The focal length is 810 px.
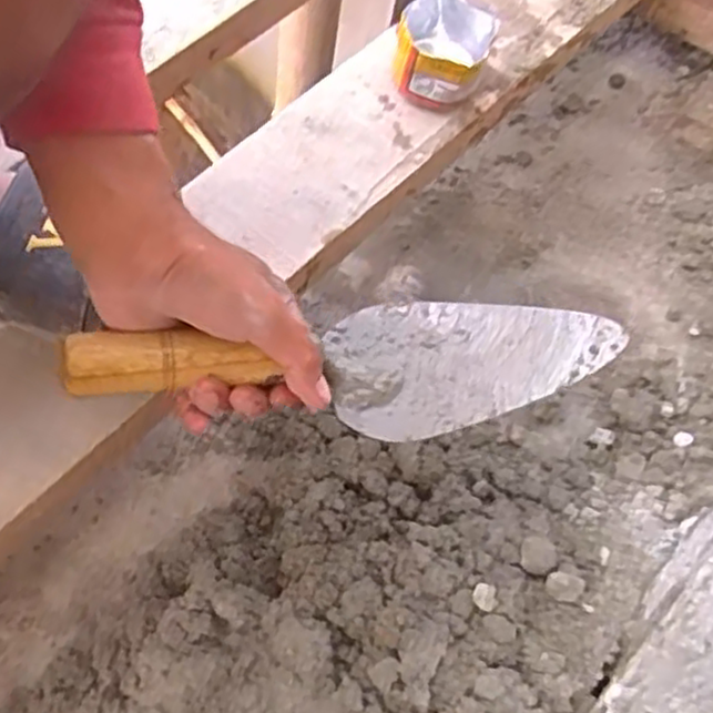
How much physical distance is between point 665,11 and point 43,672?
760mm

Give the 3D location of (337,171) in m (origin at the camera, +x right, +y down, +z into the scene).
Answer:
(-0.015, -0.128, 0.563)

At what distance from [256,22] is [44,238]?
12.36 inches

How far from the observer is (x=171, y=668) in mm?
478

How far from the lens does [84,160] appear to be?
355 millimetres

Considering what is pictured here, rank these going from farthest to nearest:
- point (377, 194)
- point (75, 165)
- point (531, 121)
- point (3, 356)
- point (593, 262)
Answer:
point (531, 121) → point (593, 262) → point (377, 194) → point (3, 356) → point (75, 165)

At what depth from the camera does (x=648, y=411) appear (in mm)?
622

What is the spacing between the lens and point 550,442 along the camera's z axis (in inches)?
25.27

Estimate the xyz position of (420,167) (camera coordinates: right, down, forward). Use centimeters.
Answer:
(4.3, -13.3, 57.9)

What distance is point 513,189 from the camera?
77.6 cm

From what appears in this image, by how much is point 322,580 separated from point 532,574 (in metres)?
0.137

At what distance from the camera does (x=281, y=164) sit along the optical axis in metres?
0.560

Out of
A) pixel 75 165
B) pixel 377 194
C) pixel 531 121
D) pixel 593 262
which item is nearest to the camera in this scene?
pixel 75 165

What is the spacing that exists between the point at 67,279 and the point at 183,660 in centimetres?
23.5

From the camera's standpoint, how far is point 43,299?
451 mm

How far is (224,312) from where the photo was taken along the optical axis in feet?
1.259

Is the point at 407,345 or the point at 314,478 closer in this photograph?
the point at 407,345

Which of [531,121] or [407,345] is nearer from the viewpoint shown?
[407,345]

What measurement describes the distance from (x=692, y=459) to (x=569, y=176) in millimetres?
306

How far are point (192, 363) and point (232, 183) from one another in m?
0.186

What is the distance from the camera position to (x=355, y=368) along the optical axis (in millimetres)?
475

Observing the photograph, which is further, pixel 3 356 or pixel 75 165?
pixel 3 356

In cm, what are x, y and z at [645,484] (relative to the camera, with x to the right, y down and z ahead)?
(20.4, 9.1, 59.2)
